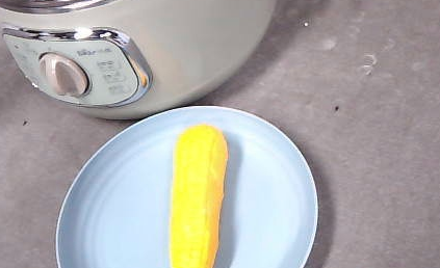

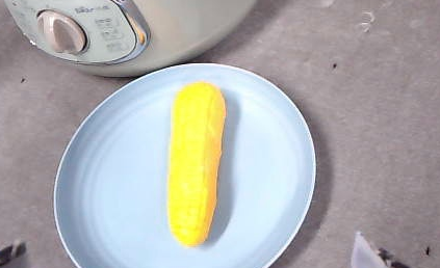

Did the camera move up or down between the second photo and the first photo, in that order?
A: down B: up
B
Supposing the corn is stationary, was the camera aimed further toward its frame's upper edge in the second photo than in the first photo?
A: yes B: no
B
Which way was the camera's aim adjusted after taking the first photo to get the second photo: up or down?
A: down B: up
A
